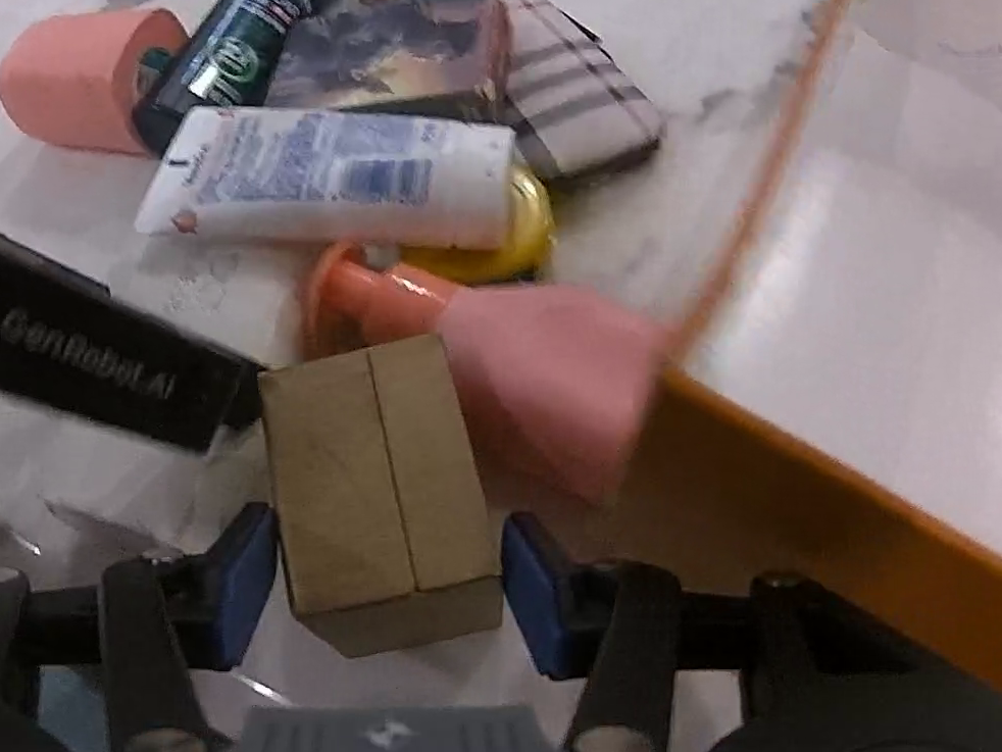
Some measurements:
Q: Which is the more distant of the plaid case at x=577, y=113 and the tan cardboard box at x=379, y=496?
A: The plaid case.
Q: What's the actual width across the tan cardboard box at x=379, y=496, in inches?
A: 1.4 in.
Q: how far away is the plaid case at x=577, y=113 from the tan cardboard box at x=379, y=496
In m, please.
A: 0.169 m.
